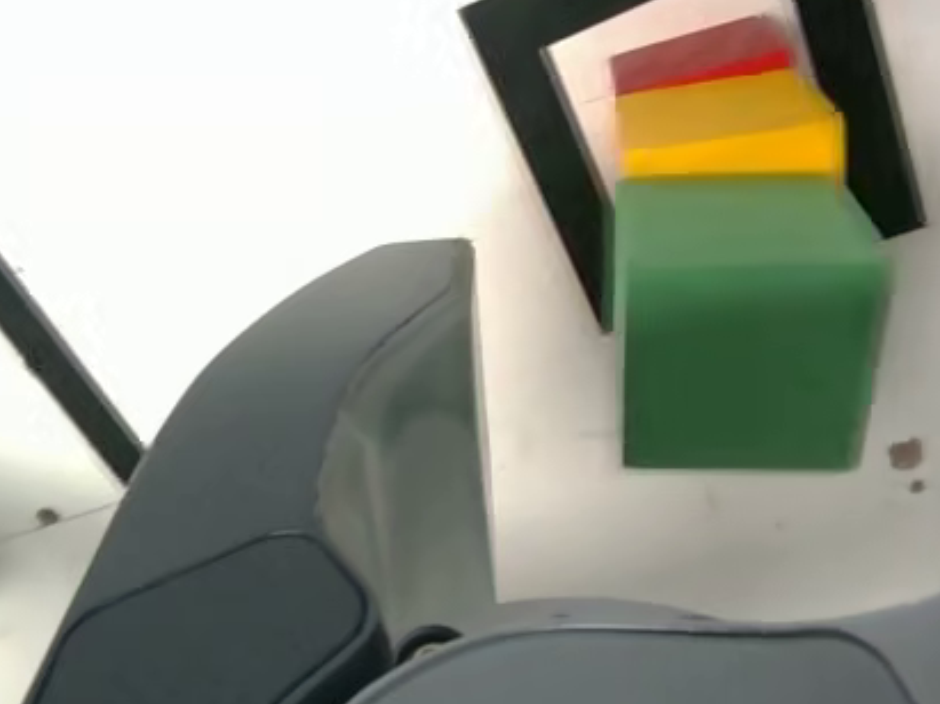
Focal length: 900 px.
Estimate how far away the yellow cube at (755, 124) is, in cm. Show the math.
Real size ~ 4.4 cm
Endpoints: (618, 123), (842, 126)
Size in pixels = sqrt((842 - 618)**2 + (126 - 123)**2) = 224 px
Distance = focal length * real size / size in pixels = 900 * 4.4 / 224 = 17.7 cm
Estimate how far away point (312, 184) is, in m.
0.267
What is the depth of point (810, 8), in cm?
22.7
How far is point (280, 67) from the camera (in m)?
0.250
